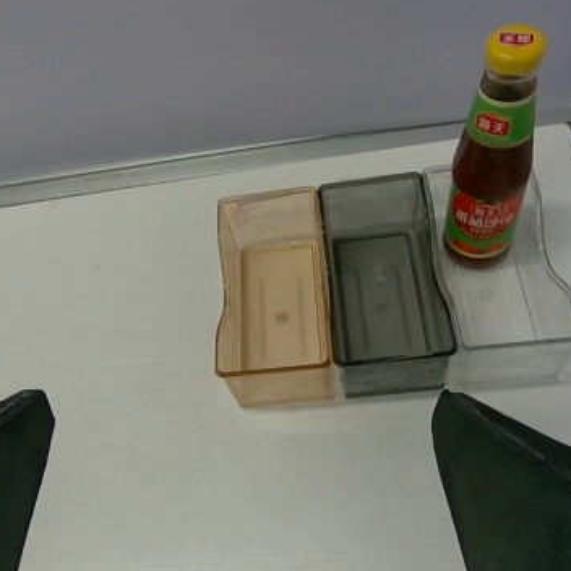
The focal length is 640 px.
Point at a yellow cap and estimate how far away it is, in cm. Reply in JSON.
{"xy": [515, 49], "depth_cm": 35.9}
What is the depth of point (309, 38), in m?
0.541
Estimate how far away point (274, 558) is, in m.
0.426
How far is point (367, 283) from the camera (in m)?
0.521
